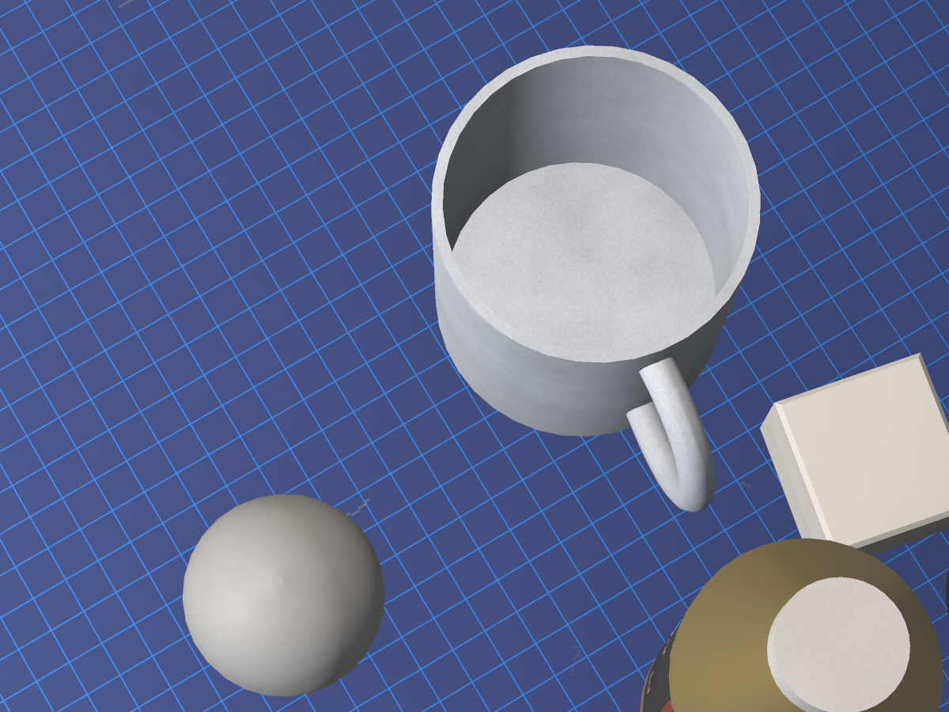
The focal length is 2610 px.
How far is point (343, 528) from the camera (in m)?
0.722
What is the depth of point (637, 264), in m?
0.780
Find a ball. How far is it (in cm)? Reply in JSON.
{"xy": [284, 595], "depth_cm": 70.5}
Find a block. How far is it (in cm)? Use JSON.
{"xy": [864, 457], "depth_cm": 73.1}
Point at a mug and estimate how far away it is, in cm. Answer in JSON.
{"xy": [595, 249], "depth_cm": 78.1}
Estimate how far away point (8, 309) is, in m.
0.781
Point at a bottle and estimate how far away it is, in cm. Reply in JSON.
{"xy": [799, 638], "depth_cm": 57.3}
